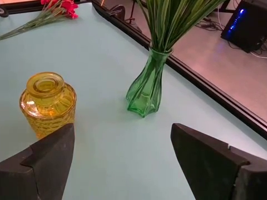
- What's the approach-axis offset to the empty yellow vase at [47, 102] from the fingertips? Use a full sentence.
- The forward distance from the fingertips along the approach axis to the empty yellow vase at [47, 102] is 10.5 cm.
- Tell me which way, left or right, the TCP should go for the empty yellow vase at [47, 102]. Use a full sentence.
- Horizontally, the empty yellow vase at [47, 102] is offset from the gripper to the left.
